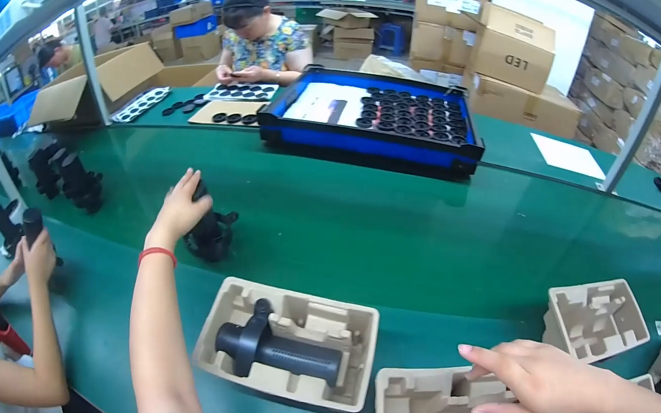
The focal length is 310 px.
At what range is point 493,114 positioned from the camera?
4.034ft

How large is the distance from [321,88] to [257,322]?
92.1cm

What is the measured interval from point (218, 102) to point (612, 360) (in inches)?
51.16

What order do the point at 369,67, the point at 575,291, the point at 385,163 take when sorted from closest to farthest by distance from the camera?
1. the point at 575,291
2. the point at 385,163
3. the point at 369,67

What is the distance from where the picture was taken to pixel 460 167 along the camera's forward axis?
75.9 centimetres

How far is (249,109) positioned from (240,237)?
541mm

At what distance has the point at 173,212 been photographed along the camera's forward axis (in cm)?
39.9

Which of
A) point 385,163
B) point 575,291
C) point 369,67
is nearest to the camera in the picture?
point 575,291

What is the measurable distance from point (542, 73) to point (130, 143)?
181.5 centimetres

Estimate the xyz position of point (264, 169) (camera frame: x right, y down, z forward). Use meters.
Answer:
(-0.166, -0.092, 0.765)

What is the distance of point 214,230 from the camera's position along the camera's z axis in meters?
0.570

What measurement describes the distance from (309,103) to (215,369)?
2.837 feet

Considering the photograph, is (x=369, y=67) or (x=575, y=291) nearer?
(x=575, y=291)

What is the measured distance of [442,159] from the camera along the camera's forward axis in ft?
2.456

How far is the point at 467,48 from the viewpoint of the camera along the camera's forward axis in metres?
1.407

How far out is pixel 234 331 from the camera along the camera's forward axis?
38.3 cm

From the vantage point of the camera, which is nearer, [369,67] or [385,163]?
[385,163]

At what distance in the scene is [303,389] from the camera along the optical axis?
31.9 cm

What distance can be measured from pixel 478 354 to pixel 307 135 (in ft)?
2.203

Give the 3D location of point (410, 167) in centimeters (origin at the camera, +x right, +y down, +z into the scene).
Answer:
(20.6, -10.3, 77.8)

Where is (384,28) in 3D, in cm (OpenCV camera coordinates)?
(65.2, -239.2, 361.5)

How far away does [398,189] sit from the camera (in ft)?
2.490
